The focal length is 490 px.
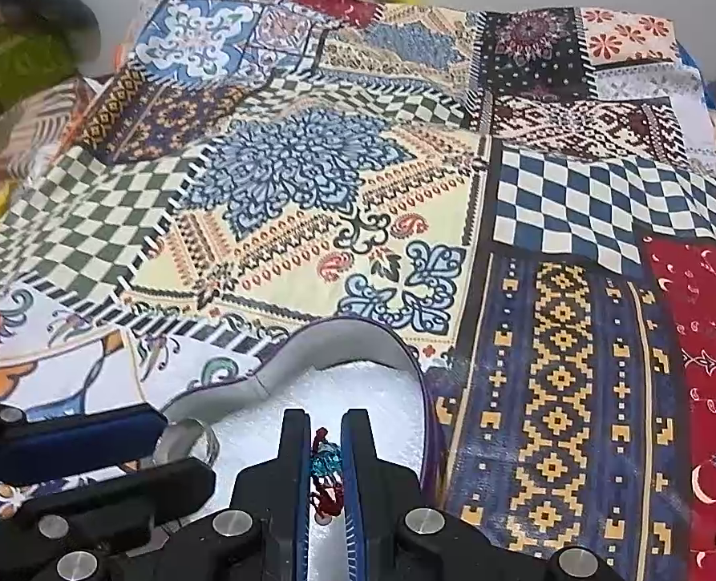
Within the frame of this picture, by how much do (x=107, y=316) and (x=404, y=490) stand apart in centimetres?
19.7

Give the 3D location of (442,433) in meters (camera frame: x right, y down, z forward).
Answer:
(0.030, 0.050, 0.169)

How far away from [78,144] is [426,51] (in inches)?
16.42

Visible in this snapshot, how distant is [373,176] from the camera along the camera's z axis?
0.842 ft

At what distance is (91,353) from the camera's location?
21.7 cm

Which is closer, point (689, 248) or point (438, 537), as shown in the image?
point (438, 537)

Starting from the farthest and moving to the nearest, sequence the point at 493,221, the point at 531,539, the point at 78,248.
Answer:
the point at 78,248 > the point at 493,221 > the point at 531,539

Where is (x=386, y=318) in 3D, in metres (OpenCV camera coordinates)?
(0.012, 0.012, 0.213)

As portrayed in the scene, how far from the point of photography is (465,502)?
153mm

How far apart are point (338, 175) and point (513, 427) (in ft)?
0.520

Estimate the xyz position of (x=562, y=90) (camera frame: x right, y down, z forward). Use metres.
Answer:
(0.239, -0.230, 0.505)

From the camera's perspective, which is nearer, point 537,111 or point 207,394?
point 207,394

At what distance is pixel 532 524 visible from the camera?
0.464 feet

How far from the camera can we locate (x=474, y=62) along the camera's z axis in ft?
1.838

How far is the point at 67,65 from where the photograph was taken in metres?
1.420

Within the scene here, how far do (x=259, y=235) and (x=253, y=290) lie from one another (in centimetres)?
3.4

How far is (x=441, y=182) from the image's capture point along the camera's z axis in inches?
9.83

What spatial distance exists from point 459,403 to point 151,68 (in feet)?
1.604

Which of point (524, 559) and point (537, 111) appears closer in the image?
point (524, 559)

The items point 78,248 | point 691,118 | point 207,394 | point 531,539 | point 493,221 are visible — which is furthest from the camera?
point 691,118

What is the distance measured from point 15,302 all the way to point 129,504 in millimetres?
182

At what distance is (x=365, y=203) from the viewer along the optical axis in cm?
24.4

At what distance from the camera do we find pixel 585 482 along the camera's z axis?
0.481 ft
